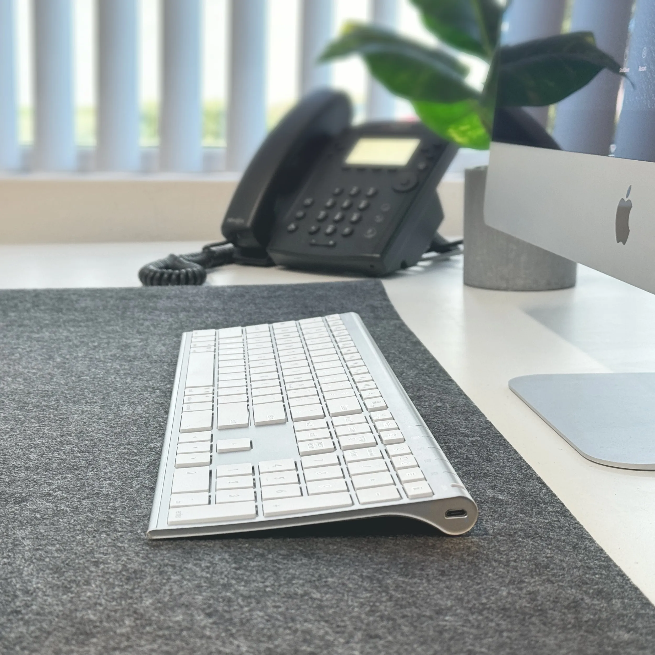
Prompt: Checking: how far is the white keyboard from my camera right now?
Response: 55.9 cm

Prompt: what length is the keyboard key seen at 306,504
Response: 3.6 cm

